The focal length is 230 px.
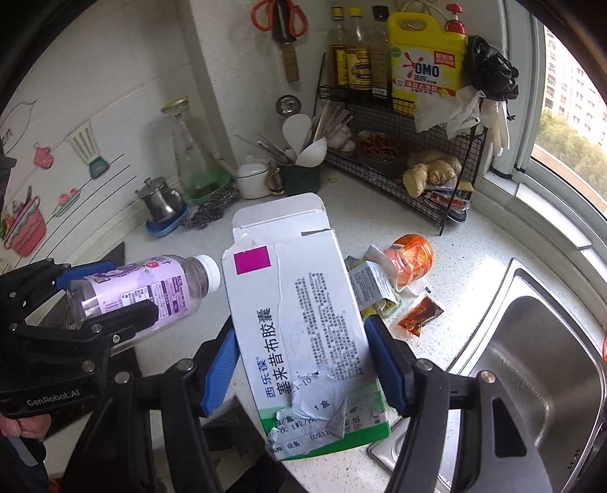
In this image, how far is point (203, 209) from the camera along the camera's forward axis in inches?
18.64

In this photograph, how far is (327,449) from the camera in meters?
0.08

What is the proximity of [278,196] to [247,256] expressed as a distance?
1.391 ft

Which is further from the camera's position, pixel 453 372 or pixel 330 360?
pixel 453 372

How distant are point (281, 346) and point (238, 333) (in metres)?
0.02

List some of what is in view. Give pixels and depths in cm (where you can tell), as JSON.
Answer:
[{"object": "torn white medicine box", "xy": [300, 326], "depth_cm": 9.7}, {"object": "small carton", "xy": [370, 284], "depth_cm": 27.7}, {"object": "sauce sachet", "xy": [419, 315], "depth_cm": 28.1}, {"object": "sink", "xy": [531, 364]}, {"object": "crumpled orange wrapper", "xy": [412, 258], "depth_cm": 27.4}]

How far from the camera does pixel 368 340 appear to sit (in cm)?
9.7

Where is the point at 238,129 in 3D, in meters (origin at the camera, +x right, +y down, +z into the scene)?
(-0.153, -0.298, 0.457)

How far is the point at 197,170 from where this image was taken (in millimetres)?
496

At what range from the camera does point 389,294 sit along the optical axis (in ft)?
0.87

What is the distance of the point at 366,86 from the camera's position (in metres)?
0.38

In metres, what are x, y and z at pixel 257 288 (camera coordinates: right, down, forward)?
(-0.022, 0.014, 0.104)

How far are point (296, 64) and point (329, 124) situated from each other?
0.17 meters

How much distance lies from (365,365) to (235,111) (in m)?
0.53

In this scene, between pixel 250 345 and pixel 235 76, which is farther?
pixel 235 76

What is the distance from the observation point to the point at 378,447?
18.4 cm

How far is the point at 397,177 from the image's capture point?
428 mm

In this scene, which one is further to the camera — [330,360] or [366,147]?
[366,147]
